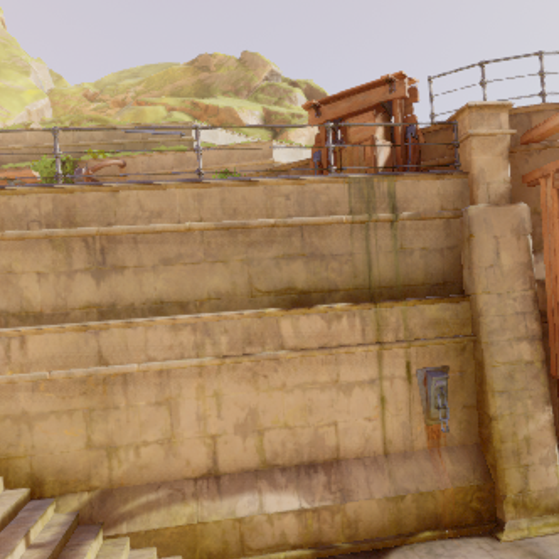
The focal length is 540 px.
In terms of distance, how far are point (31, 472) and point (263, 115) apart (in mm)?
20988

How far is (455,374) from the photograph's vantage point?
348 inches

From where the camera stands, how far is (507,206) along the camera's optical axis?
8.98 m

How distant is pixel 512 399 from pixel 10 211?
27.3 ft

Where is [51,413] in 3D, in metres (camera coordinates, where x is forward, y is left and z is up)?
(8.06, 3.38, -2.01)

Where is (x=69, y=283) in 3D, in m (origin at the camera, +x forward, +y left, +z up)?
(8.41, 3.18, -0.09)

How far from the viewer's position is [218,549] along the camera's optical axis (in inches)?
307

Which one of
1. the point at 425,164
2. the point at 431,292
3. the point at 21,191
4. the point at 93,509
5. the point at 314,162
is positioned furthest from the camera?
the point at 314,162

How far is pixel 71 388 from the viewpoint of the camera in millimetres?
8113

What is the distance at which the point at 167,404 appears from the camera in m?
8.27

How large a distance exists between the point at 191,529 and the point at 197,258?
4112mm

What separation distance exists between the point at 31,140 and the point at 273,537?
14.8 meters

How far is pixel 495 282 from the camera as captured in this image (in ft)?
28.7

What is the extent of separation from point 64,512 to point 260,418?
3.15 meters

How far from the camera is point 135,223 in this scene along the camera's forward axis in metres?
8.58

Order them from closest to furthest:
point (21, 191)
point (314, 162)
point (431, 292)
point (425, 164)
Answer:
1. point (21, 191)
2. point (431, 292)
3. point (425, 164)
4. point (314, 162)

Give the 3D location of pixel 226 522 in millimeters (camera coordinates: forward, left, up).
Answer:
(7845, 786, -3647)

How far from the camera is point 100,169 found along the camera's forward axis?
1520 cm

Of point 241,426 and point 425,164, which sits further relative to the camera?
point 425,164

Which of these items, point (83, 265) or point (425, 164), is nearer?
point (83, 265)

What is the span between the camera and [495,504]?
8357 millimetres

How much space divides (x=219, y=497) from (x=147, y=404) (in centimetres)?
180

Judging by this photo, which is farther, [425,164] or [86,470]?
[425,164]
